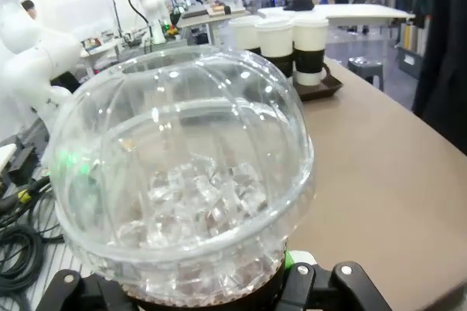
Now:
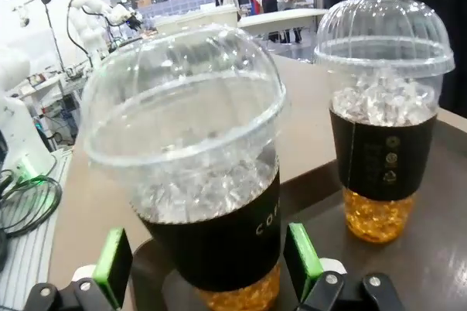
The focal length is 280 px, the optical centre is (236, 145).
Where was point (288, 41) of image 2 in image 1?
[355, 30]
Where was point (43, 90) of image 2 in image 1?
[97, 54]
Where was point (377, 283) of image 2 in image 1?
on the gripper
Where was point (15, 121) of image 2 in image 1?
[59, 114]
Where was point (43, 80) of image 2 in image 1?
[98, 44]
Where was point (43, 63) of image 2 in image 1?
[100, 27]
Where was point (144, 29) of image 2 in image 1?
[210, 2]
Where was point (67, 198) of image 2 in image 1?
hidden
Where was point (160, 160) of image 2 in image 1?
moved
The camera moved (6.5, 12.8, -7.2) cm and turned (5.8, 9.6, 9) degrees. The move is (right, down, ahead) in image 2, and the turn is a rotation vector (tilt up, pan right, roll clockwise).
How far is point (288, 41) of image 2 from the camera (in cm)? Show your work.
In image 1: (355, 30)
Lens distortion: too large to triangulate
Estimated depth ~ 545.9 cm
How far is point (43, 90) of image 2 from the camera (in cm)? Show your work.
In image 1: (97, 54)
Lens distortion: too large to triangulate
Estimated depth ~ 204.2 cm
